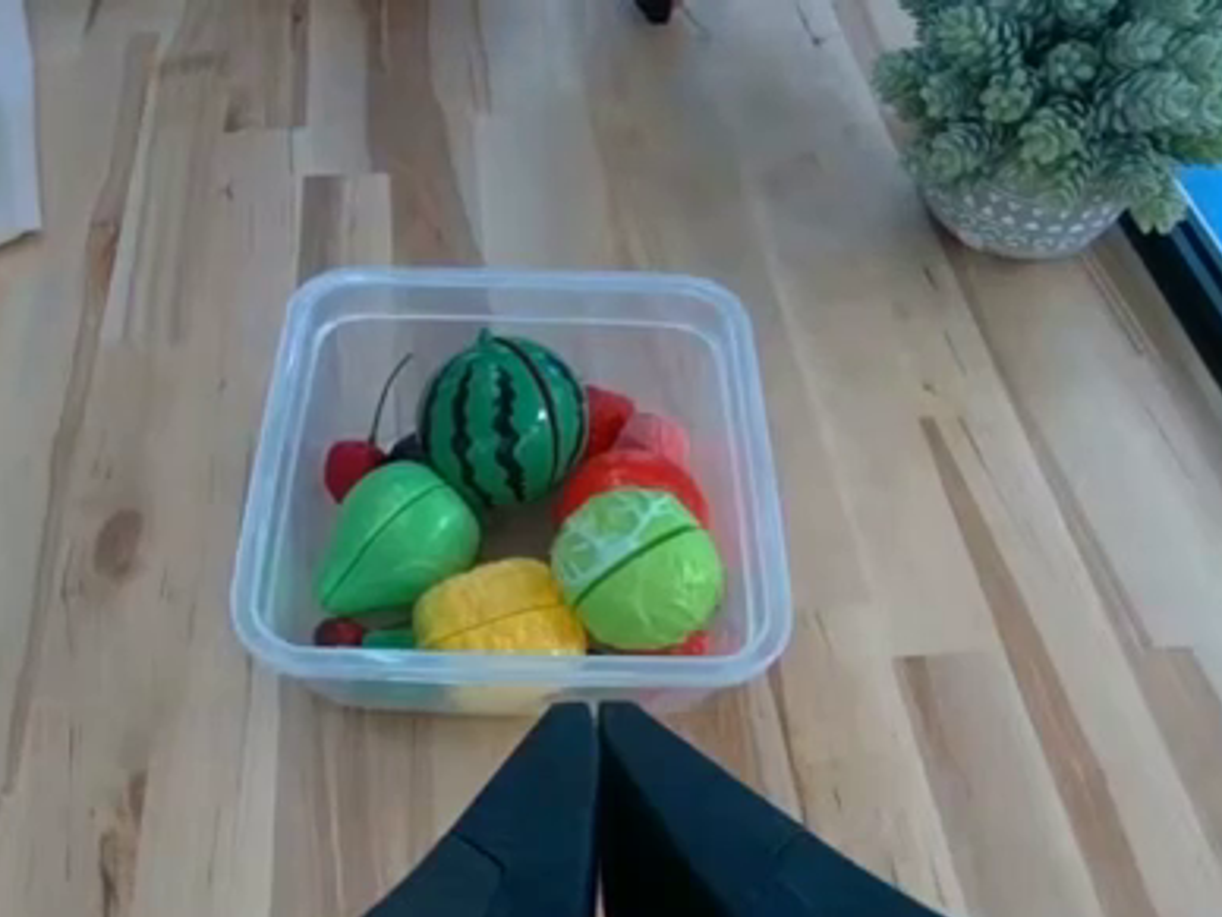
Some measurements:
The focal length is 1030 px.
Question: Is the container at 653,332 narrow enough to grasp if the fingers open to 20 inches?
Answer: yes

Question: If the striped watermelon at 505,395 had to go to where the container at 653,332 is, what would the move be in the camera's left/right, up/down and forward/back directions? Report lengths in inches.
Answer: 2.2 inches to the right, 1.1 inches up, 0.8 inches forward

